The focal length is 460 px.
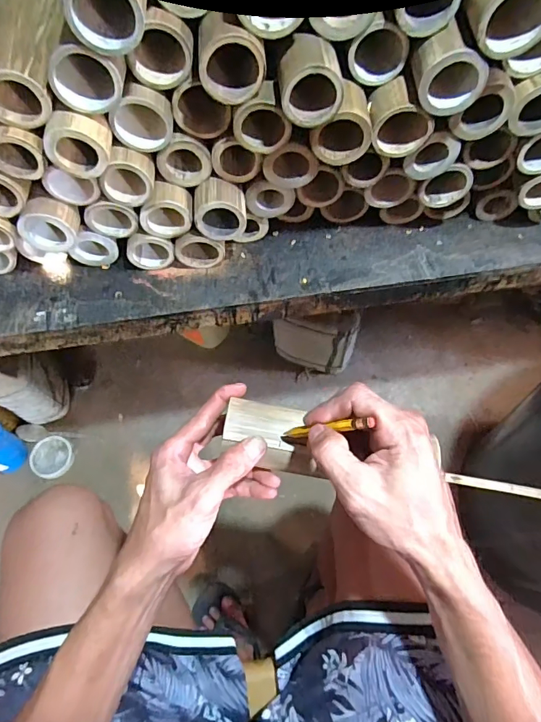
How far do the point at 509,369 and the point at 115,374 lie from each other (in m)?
0.911

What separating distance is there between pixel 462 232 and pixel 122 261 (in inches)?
16.52

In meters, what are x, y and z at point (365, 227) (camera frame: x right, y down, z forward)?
(0.120, -0.167, 0.573)

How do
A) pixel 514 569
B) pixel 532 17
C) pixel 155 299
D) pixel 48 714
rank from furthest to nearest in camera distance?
pixel 514 569
pixel 155 299
pixel 532 17
pixel 48 714

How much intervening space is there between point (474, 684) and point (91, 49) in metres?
0.517

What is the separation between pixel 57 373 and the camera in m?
0.987

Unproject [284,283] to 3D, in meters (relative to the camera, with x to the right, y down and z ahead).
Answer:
(0.016, -0.092, 0.539)

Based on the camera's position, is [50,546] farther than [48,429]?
No

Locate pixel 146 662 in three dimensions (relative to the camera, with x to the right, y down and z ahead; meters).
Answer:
(-0.118, 0.285, 0.432)

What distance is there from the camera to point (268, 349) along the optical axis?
1.050 metres

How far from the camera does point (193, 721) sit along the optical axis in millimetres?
407

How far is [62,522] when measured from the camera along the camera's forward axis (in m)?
0.470

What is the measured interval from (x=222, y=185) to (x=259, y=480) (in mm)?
296

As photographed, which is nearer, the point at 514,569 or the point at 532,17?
the point at 532,17

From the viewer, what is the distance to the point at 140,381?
1.066m

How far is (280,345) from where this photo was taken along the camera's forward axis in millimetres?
999

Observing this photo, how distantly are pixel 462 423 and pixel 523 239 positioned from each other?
1.659 feet

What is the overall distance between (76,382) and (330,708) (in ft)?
2.821

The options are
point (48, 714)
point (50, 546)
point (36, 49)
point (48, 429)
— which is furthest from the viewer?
point (48, 429)

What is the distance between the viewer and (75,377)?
104.3 centimetres

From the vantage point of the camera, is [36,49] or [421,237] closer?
[36,49]

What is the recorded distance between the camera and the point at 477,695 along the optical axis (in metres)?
0.292

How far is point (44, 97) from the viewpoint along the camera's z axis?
0.372 metres
